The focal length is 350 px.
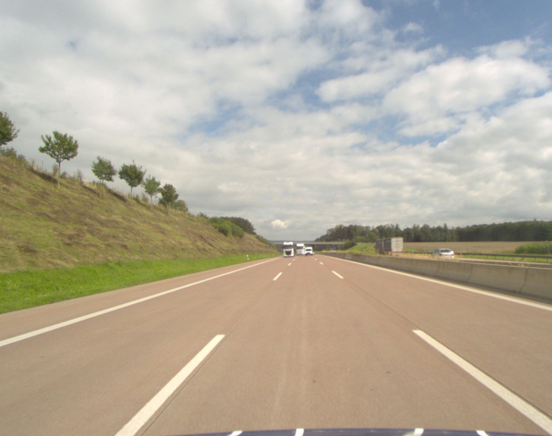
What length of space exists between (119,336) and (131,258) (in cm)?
2345

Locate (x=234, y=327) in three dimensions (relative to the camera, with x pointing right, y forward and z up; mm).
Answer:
(-887, 7599, -2414)

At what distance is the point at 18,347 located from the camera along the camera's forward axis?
22.0 ft

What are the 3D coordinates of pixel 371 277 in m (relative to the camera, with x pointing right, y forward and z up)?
(5.25, 18.57, -3.25)

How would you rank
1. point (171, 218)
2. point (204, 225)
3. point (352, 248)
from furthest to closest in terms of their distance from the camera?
point (204, 225) → point (171, 218) → point (352, 248)

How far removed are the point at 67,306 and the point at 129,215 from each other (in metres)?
33.9

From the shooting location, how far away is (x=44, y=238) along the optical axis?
905 inches

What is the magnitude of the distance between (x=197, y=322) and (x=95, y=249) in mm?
21106

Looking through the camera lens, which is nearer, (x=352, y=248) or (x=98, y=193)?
(x=98, y=193)

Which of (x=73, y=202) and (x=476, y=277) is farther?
(x=73, y=202)

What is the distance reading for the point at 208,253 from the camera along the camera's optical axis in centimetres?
5156

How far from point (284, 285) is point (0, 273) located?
41.3 feet

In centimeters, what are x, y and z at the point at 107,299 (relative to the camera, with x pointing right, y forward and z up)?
(-620, 1333, -308)

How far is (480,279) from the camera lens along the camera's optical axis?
12.7m

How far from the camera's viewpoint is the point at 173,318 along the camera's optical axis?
9.03 meters

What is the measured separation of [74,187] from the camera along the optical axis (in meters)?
40.9

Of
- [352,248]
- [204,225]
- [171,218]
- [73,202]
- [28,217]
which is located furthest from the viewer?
[204,225]

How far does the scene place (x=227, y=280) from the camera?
1951 cm

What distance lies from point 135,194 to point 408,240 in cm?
5219

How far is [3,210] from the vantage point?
2369 cm

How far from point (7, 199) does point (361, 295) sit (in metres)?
25.8

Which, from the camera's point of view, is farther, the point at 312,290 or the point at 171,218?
the point at 171,218

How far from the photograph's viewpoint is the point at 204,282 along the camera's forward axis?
1924 centimetres
